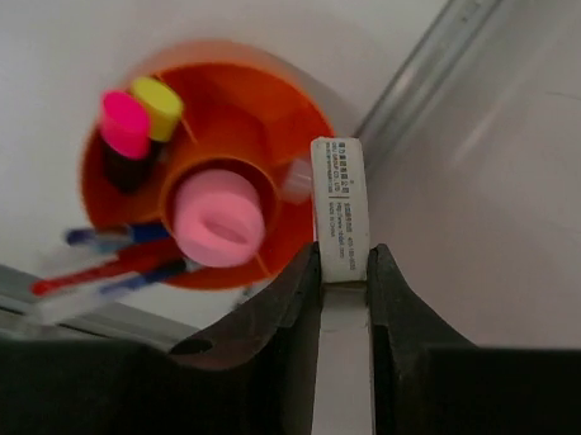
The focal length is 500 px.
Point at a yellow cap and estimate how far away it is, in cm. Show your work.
Position in the image: (164, 105)
Endpoints: (147, 77), (172, 132)
Span in pixels = √((172 − 147)² + (132 − 77)²) = 60 px
Physical span ≈ 3.0 cm
Distance from the camera = focal length × physical span ÷ span in pixels = 500 × 3.0 ÷ 60 = 25.0 cm
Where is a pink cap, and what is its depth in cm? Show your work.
Position in the image: (220, 230)
Endpoints: (219, 170), (219, 266)
Span in pixels = 266 − 170 = 96 px
Physical span ≈ 4.9 cm
Distance from the camera = focal length × physical span ÷ span in pixels = 500 × 4.9 ÷ 96 = 25.5 cm
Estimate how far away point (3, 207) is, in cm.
35.1
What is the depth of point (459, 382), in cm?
3.2
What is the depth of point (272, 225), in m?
0.28
